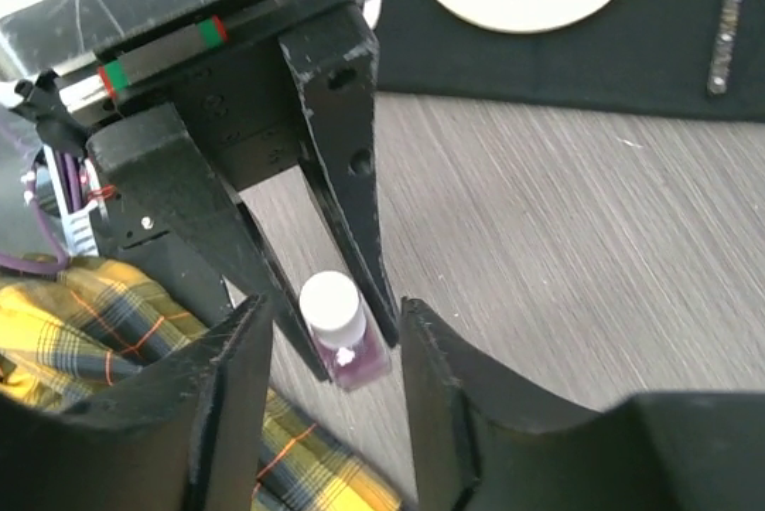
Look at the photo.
[request] Set the gripper width for the white cap: how wide is it in cm? Just the number.
[reply] 1.5
[request] Depth to the white cap, please. I need it in cm. Just the number.
[reply] 14.3
